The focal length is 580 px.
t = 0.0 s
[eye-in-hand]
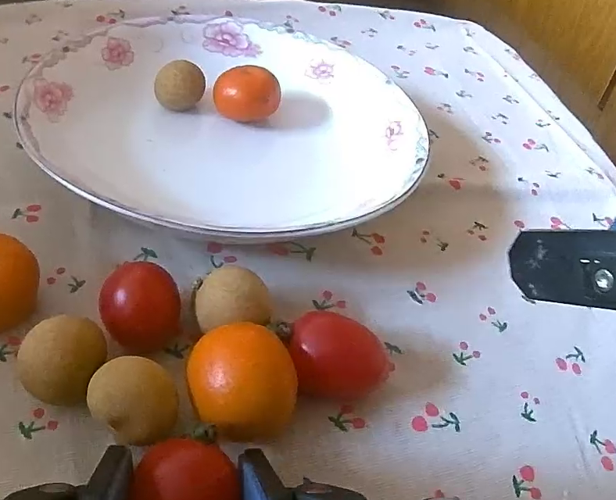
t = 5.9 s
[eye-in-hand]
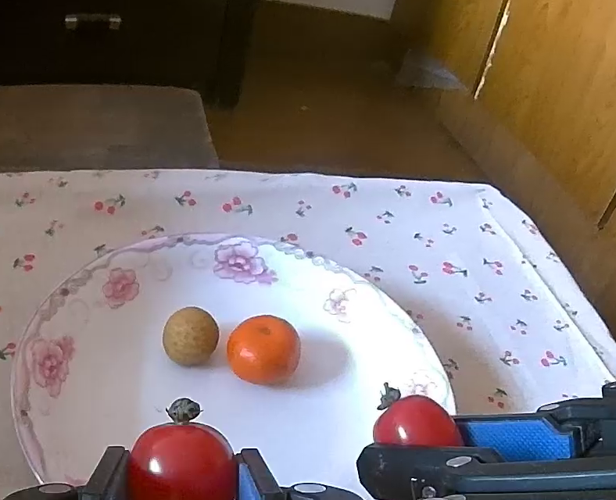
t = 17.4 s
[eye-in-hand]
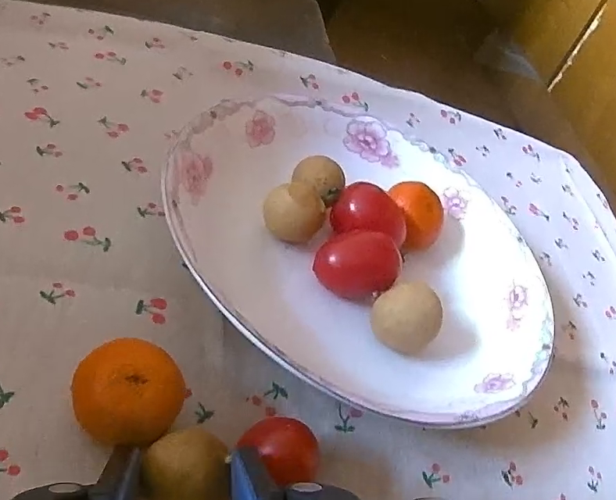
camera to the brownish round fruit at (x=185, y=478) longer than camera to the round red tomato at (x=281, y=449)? No.
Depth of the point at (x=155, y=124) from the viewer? 11.7 inches.
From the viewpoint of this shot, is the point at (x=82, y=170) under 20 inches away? Yes.
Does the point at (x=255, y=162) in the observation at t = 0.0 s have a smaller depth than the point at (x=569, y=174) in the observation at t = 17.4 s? Yes.
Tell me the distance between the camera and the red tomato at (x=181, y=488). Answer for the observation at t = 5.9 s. 5.0 inches.
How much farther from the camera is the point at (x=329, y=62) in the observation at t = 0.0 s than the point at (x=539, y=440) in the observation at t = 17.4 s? 2.5 inches.
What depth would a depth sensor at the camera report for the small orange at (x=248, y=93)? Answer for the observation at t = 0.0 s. 10.8 inches.
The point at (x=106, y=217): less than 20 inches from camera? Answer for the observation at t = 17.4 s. Yes.
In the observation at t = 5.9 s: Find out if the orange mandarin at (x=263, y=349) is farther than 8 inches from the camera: Yes.
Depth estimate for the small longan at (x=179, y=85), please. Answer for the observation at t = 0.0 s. 10.8 inches.
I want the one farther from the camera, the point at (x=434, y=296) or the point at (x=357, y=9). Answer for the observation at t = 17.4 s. The point at (x=357, y=9).
